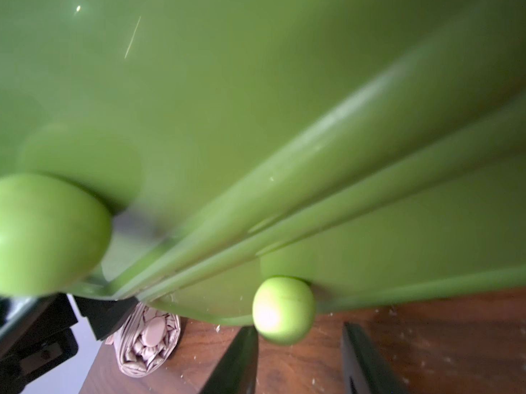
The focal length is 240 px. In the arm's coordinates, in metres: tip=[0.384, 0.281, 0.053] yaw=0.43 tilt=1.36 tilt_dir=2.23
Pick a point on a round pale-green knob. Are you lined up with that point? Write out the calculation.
Round pale-green knob: at (284, 300)
Spot straight below the gripper: (336, 355)
Offset right in the image ≈ 0.017 m, after correcting for the viewing angle (in raw pixels, the point is left of the landing spot)
Offset up in the image ≈ 0.003 m
Image right, in the arm's axes = (cos(yaw), sin(yaw)) = (cos(0.43), sin(0.43)) = (0.909, 0.417)
Image up, in the arm's axes = (-sin(yaw), cos(yaw)) = (-0.417, 0.909)
Move = offset right × image right + offset up × image up = 0.017 × (0.909, 0.417) + 0.003 × (-0.417, 0.909) = (0.014, 0.010) m
Goal = tip + move = (0.384, 0.281) + (0.014, 0.010) = (0.398, 0.291) m
Length of the move = √(0.014² + 0.010²) = 0.017 m
Lined up (within 0.02 m)? 0.017 < 0.02, so yes
